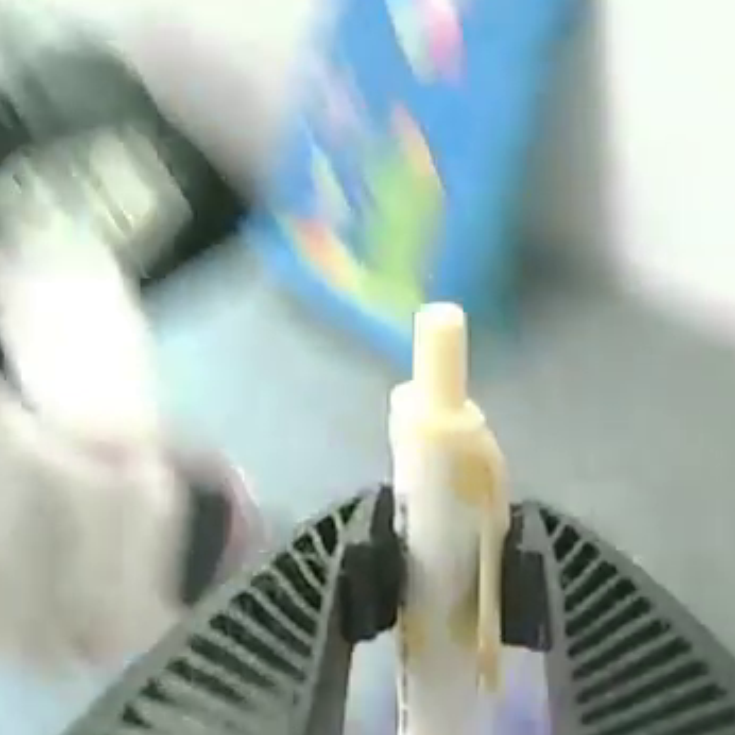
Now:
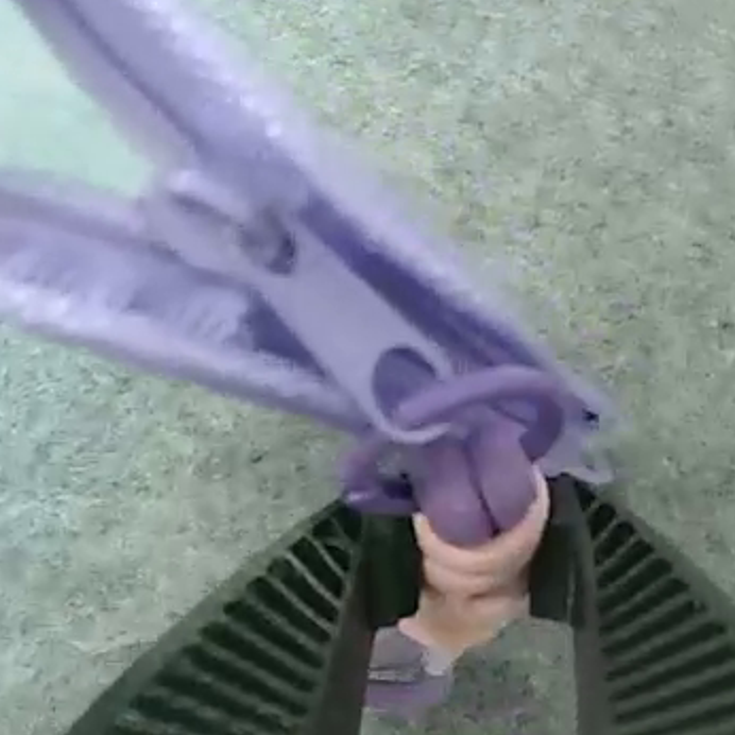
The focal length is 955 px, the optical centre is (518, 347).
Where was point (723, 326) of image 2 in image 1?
out of view
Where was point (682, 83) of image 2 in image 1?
[696, 505]
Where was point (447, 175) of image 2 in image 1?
hidden
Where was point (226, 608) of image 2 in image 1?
on the gripper
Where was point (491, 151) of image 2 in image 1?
hidden
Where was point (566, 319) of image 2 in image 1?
hidden
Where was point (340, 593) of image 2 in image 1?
on the gripper
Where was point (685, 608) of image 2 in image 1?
on the gripper
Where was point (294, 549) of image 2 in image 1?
on the gripper
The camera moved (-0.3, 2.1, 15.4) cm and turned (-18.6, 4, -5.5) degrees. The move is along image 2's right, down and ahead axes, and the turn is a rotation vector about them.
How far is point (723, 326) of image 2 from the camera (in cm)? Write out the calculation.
Same point in image 1: out of view, so can't triangulate
Depth ≈ 28.6 cm
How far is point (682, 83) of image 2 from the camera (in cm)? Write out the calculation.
Same point in image 1: (696, 505)
Lens distortion: small
With the camera's turn undone = (696, 505) rotated by (18.6, -4, 5.5) degrees = (626, 206)
Parallax in y = 206 - 83 = 123 px
Pixels from centre = 206 - 347 = -141 px
Depth = (focal length · move down - pixels from centre · move ahead) / parallax = (955 · 2.1 - (-141) · 15.4) / 123 = (2005.5 - (-2171.4)) / 123 = 4176.9 / 123 = 34.0 cm
